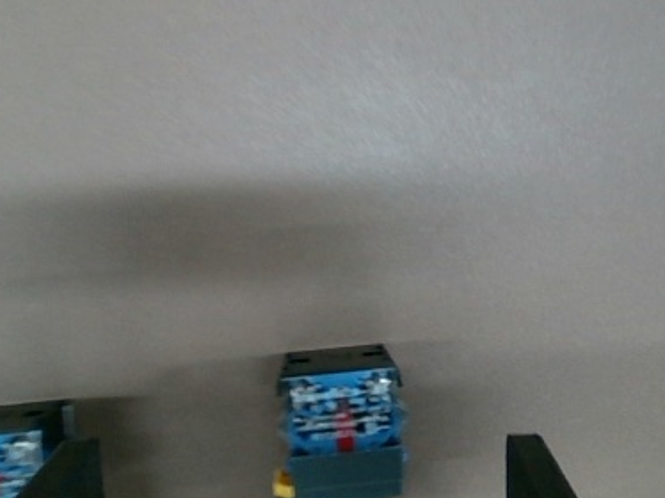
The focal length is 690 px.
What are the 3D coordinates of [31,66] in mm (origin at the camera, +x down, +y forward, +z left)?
(-56, 209, 93)

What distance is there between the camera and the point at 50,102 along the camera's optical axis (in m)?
0.211

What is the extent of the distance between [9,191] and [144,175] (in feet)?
0.137

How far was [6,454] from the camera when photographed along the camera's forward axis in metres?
0.198

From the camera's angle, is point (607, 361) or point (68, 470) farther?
point (607, 361)

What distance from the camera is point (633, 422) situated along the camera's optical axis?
0.756ft

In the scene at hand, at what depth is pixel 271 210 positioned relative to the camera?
21.8cm

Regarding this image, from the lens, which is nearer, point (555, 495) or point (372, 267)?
point (555, 495)

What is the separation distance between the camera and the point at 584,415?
23.0 centimetres

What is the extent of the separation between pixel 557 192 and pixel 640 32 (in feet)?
0.192

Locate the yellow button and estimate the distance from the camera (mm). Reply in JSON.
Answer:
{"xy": [347, 454], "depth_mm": 199}

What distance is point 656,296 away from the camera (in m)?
0.226

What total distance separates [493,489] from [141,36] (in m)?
0.185

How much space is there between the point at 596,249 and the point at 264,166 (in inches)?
4.37

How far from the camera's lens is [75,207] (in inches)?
8.47

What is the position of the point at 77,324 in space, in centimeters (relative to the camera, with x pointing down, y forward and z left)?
(2.3, 22.0, 8.0)

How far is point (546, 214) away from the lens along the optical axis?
0.725 ft
